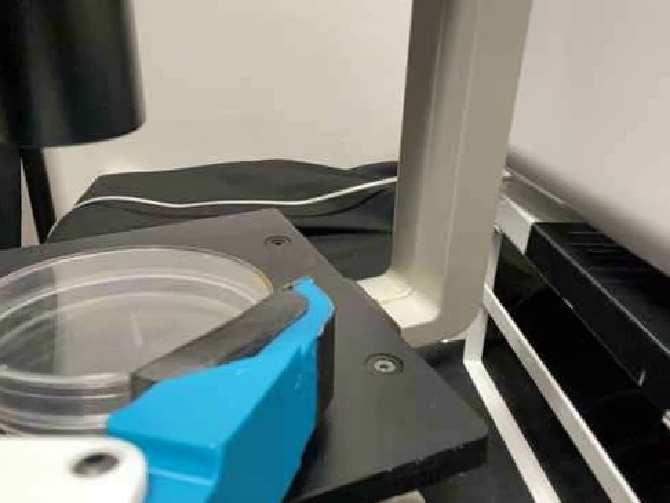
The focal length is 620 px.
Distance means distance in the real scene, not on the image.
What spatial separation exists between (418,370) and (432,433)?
2.8cm

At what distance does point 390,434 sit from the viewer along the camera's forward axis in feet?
0.57

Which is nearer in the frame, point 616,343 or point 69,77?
point 69,77

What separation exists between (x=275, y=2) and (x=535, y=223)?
1.973ft

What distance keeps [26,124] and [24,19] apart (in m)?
0.02

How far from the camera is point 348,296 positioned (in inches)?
9.40

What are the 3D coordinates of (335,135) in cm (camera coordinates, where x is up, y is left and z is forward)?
(17.8, -0.1, 95.3)

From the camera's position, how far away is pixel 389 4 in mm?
886

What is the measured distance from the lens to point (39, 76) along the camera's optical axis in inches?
5.60

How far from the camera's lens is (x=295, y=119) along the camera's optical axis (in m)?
0.93

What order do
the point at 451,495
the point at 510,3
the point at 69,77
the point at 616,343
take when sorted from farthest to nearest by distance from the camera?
the point at 451,495
the point at 616,343
the point at 510,3
the point at 69,77

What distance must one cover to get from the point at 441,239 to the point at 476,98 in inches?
2.16

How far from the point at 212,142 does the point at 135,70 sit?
0.79m

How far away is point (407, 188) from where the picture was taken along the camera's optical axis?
257 millimetres

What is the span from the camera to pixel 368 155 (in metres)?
0.98

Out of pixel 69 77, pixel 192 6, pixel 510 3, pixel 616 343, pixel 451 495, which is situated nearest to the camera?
pixel 69 77

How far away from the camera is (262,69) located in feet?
2.91

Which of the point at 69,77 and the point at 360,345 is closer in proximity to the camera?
the point at 69,77

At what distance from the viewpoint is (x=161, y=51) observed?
33.76 inches

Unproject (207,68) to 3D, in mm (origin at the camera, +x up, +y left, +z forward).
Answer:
(262, 182, 875)

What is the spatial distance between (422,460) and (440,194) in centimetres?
10.6

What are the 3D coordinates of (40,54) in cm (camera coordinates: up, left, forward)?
(4.6, 6.8, 14.0)
